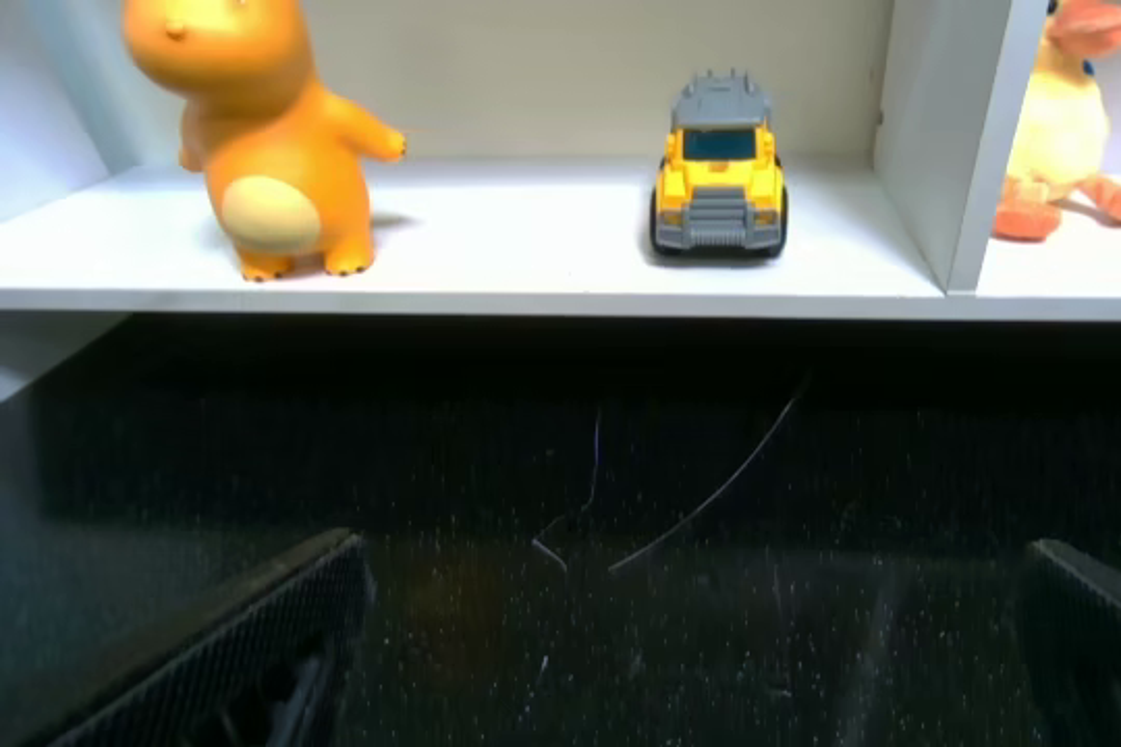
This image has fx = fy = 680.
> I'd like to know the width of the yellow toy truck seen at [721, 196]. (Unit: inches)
Around 2.1 inches.
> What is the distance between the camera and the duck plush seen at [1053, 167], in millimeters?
Around 336 millimeters.
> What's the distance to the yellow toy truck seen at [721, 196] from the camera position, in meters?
Around 0.293 meters.
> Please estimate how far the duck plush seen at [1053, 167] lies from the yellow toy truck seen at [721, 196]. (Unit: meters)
Around 0.179 meters.
